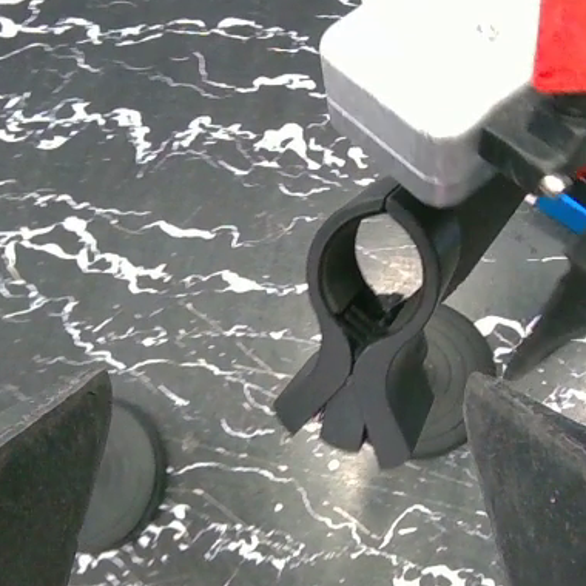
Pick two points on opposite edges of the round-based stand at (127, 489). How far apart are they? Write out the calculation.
Actual span ≈ 9.4 cm
Opposite edges: (112, 548), (146, 418)
Span in the image = √((146 − 112)² + (548 − 418)²) = 134 px
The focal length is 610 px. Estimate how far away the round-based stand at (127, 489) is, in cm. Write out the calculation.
Depth = focal length × actual span ÷ span in the image = 610 × 9.4 ÷ 134 = 42.8 cm
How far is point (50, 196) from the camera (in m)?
0.535
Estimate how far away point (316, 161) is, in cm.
48.3
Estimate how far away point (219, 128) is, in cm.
51.1
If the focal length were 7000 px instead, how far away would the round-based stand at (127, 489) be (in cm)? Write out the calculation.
Depth = focal length × actual span ÷ span in the image = 7000 × 9.4 ÷ 134 = 491.0 cm
